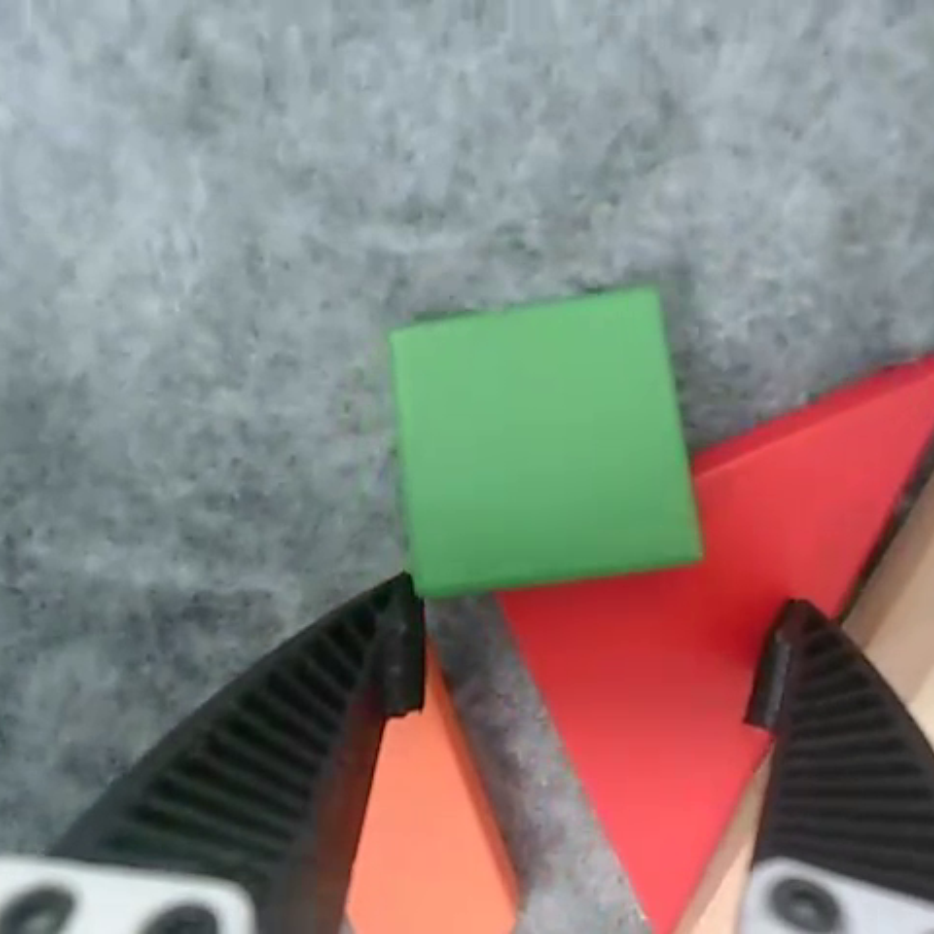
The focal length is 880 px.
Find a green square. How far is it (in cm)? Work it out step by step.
Location: (543, 458)
Opposite edges: (401, 465), (680, 423)
Size in pixels = √((680 − 401)² + (465 − 423)²) = 282 px
True size ≈ 3.5 cm
Depth = focal length × true size / size in pixels = 880 × 3.5 / 282 = 10.9 cm
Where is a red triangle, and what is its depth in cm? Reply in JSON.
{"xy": [639, 660], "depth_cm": 12.2}
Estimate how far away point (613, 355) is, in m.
0.106
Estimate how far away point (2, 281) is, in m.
0.121
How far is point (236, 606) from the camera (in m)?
0.129
